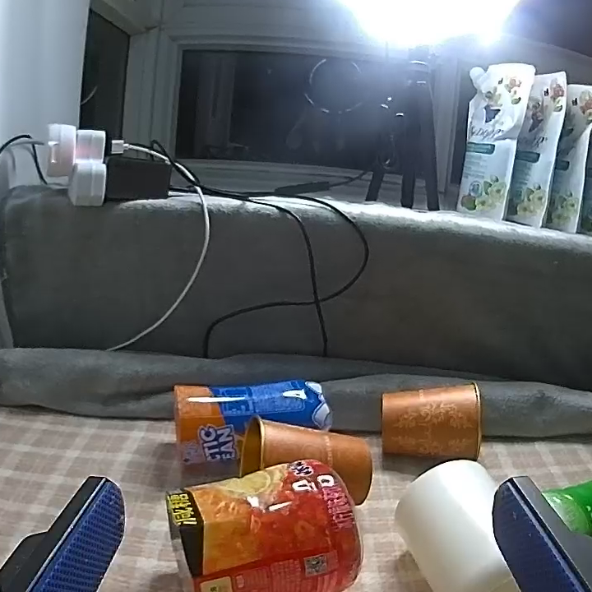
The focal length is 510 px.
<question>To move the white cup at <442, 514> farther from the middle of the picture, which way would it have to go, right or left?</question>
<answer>Right</answer>
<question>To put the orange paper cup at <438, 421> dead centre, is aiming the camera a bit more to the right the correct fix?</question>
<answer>Yes</answer>
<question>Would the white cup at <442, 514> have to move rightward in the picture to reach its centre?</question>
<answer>No</answer>
